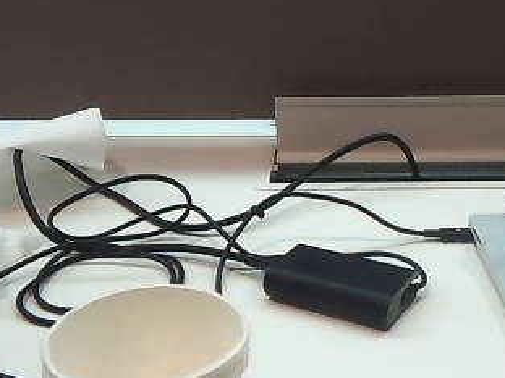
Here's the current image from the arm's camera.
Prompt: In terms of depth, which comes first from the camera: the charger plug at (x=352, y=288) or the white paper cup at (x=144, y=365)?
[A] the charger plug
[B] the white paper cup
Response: [B] the white paper cup

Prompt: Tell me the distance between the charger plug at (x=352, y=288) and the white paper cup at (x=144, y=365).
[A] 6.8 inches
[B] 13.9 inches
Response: [A] 6.8 inches

